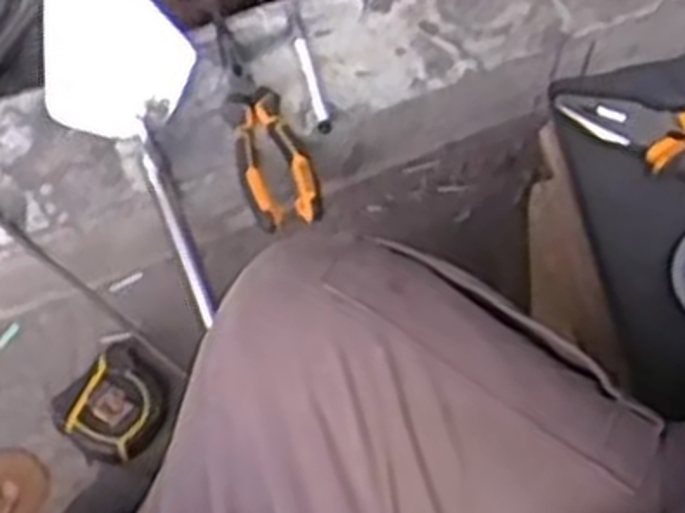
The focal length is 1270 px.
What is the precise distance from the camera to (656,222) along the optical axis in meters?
0.747

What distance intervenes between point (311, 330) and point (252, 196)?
47.3 centimetres

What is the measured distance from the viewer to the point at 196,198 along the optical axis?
1028 mm

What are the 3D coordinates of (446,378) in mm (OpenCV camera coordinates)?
(43, 51, 527)

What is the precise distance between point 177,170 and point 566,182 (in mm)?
368

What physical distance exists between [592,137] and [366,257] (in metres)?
0.264

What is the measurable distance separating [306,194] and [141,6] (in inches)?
7.86

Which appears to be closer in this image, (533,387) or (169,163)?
(533,387)

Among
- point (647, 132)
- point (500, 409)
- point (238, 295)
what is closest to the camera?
point (500, 409)

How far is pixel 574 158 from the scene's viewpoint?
775mm

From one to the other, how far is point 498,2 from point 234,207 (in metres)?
0.294

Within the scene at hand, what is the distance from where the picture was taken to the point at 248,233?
3.527 ft

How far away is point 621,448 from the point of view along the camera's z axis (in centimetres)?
52.9

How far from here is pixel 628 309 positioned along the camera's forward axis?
0.733m

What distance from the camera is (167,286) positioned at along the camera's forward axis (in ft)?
3.337

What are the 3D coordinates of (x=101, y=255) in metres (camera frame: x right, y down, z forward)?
(-0.195, -0.001, 1.016)

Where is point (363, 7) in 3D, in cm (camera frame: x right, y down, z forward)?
(1.8, -21.4, 109.3)

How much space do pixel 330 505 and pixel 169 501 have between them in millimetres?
164

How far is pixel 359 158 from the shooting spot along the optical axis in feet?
3.594

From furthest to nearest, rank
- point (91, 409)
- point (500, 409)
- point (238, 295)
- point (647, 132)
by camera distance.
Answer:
point (91, 409) > point (647, 132) > point (238, 295) > point (500, 409)

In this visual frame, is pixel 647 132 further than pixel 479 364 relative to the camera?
Yes

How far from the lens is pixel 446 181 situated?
1116 mm

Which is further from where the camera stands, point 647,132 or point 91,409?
point 91,409
